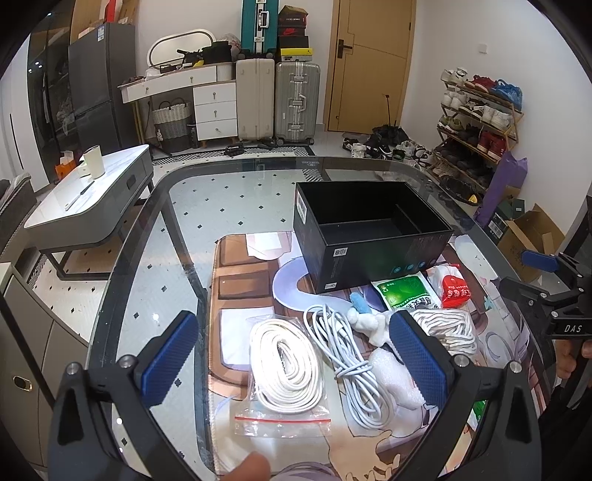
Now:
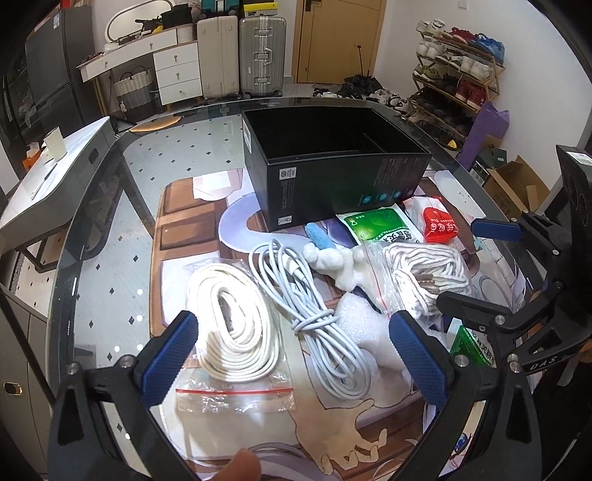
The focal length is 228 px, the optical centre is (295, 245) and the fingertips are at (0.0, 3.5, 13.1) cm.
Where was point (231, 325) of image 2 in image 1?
[287, 369]
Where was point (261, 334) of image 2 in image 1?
[310, 377]
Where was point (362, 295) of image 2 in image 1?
[389, 350]
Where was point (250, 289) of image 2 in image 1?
[303, 342]
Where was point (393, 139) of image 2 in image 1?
[422, 212]
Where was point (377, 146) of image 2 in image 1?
[408, 219]
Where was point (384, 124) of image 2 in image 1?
[415, 198]
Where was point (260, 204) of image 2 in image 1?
[308, 268]
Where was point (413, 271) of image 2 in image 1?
[430, 332]
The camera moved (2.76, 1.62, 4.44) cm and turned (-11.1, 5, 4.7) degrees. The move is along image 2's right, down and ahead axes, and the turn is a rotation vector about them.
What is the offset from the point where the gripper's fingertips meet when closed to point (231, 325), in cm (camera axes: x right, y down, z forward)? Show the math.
Same point in image 1: (287, 369)
Lens distortion: too large to triangulate
Estimated depth ≈ 14.3 cm
Right of the camera ≈ -4.3 cm
Down from the camera ≈ 5.4 cm
From the fingertips = (right, down, depth) − fingertips = (-4.3, 5.4, 14.3) − (0.0, 3.5, 13.1) = (-4.3, 1.9, 1.2) cm
Between the fingers? no
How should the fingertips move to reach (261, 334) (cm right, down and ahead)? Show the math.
Same point in image 1: (310, 377)
Lens distortion: too large to triangulate
Estimated depth ≈ 14.0 cm
Right of the camera ≈ -2.2 cm
Down from the camera ≈ 5.8 cm
From the fingertips = (right, down, depth) − fingertips = (-2.2, 5.8, 14.0) − (0.0, 3.5, 13.1) = (-2.2, 2.3, 0.9) cm
Between the fingers? no
